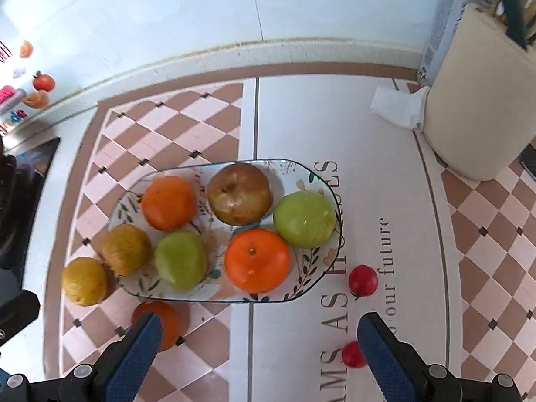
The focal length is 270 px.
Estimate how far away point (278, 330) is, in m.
0.268
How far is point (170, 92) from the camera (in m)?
0.396
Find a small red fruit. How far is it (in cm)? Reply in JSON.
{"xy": [363, 280], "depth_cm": 24.7}
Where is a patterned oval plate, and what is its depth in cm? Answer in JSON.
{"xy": [288, 176], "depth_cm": 29.4}
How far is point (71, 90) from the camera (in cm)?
38.8
